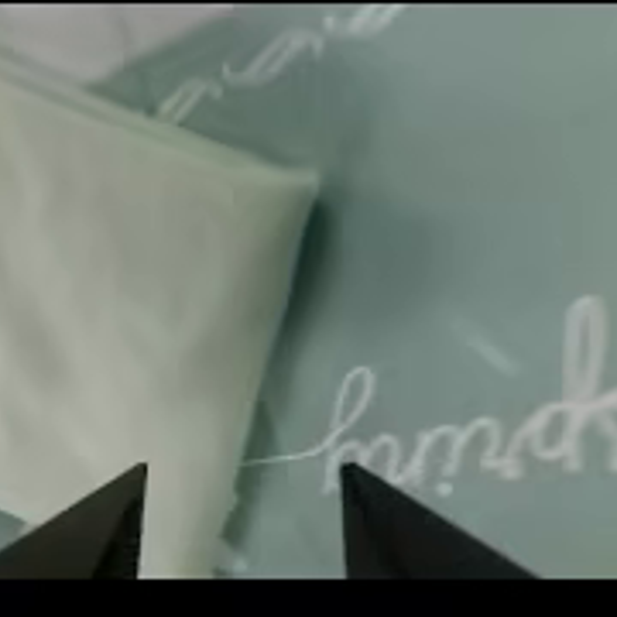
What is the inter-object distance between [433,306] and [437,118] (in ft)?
0.17

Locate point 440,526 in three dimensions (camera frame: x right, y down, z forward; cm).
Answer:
(2.6, 4.3, 15.7)

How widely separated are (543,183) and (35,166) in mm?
168

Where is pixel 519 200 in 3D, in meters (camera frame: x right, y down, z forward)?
(0.053, -0.027, 0.206)

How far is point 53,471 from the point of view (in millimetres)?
286

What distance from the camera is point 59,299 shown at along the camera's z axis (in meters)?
0.27

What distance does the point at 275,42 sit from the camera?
0.23 m

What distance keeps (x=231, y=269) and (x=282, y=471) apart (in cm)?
6.7

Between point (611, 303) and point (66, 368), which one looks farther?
point (66, 368)

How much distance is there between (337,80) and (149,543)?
0.16m

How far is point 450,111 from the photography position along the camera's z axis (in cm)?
21.0

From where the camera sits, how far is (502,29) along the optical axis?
0.20m

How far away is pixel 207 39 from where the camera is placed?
0.24m

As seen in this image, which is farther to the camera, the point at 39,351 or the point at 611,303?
the point at 39,351

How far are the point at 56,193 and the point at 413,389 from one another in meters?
0.14

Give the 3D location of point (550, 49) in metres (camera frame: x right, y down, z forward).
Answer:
(0.058, -0.062, 0.198)

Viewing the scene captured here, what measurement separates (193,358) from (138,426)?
0.03 meters

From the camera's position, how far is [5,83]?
273 millimetres

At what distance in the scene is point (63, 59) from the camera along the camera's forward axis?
26.3cm

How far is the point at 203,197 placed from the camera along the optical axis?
24.0 cm
